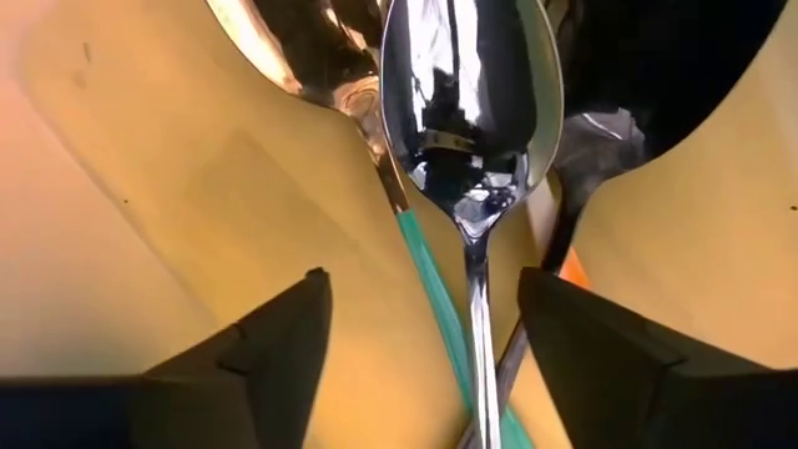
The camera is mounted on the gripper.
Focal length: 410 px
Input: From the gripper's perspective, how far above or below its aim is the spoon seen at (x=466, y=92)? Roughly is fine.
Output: 5 cm up
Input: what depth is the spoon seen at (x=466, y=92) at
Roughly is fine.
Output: 8 cm
